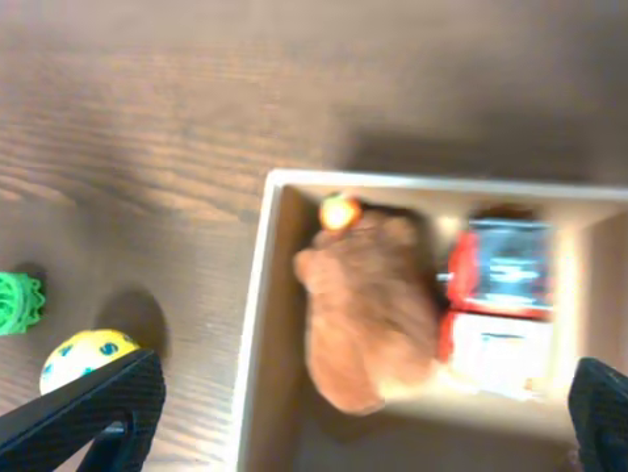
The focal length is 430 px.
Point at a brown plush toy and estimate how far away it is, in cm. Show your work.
Pixel: (371, 334)
Opposite edges: (356, 216), (380, 406)
Size in the image = sqrt((380 - 356)^2 + (406 - 216)^2) = 192 px
Physical size: about 10.8 cm
Depth = focal length * physical size / size in the image = 430 * 10.8 / 192 = 24.2 cm
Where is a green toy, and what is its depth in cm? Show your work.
Pixel: (5, 296)
Opposite edges: (6, 272), (6, 334)
Size in the image = 334 - 272 = 62 px
Physical size: about 5.0 cm
Depth = focal length * physical size / size in the image = 430 * 5.0 / 62 = 34.7 cm
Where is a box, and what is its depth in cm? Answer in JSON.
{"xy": [447, 431], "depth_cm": 28.4}
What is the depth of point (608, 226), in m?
0.23
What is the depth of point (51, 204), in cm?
37.8
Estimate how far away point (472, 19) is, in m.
0.32
